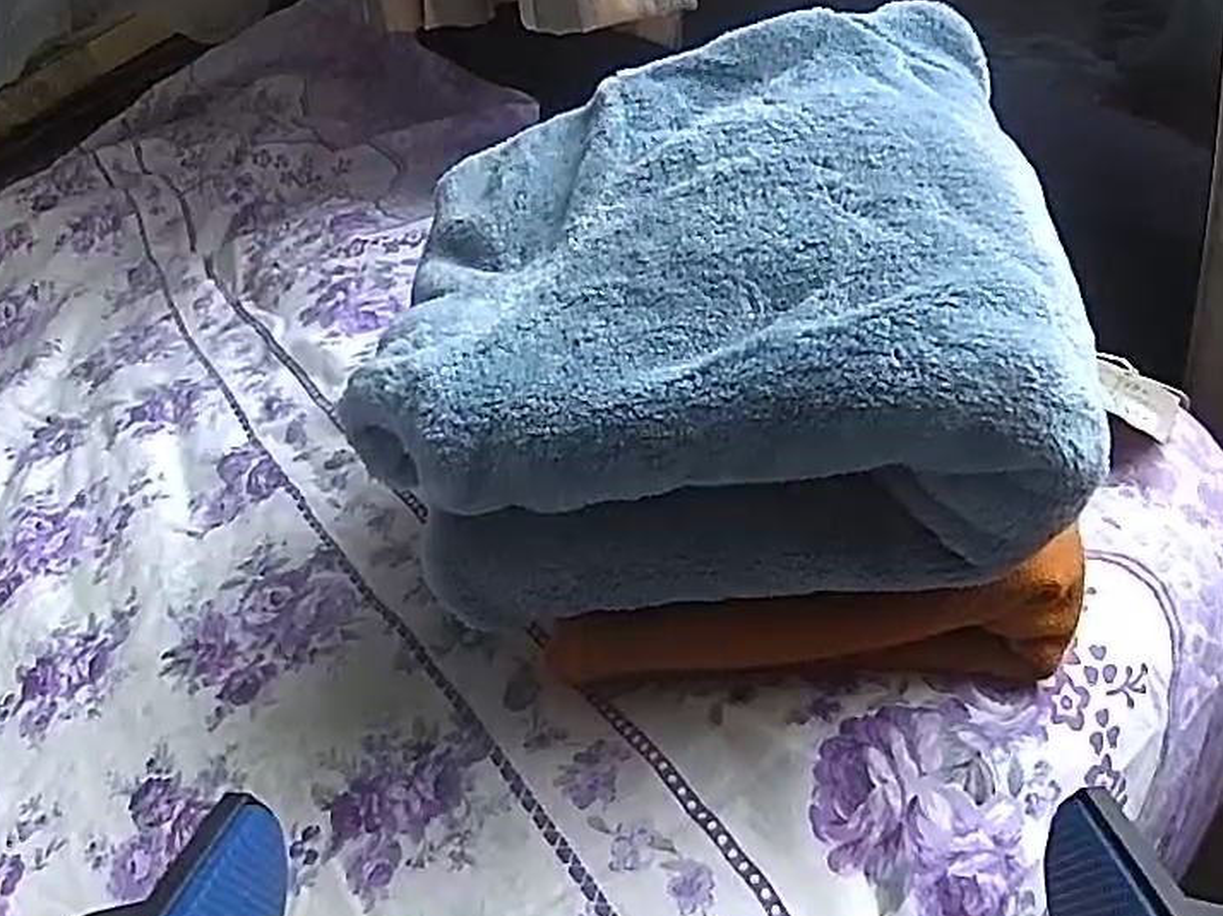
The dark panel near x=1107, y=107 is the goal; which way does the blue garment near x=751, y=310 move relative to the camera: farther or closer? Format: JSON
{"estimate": "farther"}

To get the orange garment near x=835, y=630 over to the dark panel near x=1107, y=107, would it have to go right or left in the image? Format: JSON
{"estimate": "right"}

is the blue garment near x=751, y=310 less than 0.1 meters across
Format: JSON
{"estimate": false}

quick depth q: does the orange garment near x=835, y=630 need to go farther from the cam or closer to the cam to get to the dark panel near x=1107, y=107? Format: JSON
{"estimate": "farther"}

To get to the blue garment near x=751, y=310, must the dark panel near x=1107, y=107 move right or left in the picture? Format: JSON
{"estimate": "left"}

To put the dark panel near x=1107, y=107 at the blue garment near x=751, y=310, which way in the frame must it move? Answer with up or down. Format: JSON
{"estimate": "down"}

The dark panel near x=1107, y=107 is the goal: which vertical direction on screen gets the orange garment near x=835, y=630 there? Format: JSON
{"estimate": "up"}

